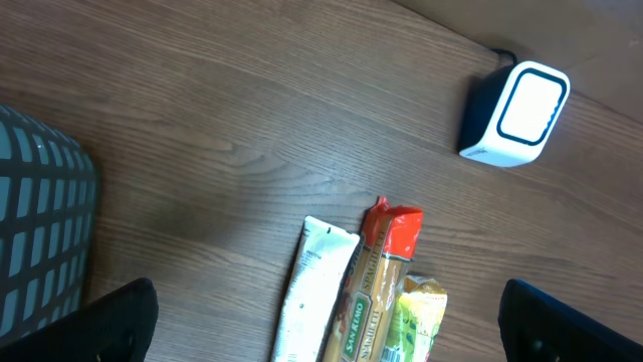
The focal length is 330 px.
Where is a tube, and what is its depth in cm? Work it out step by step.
Location: (327, 242)
Edges: (289, 288), (335, 300)
Size in the image = √((335 - 289)² + (300 - 288)²) = 48 px
Real size ≈ 5.7 cm
Depth = focal length · real size / size in the image = 330 · 5.7 / 48 = 39.2 cm
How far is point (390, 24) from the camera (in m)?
0.438
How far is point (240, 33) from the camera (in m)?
0.393
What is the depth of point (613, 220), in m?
0.526
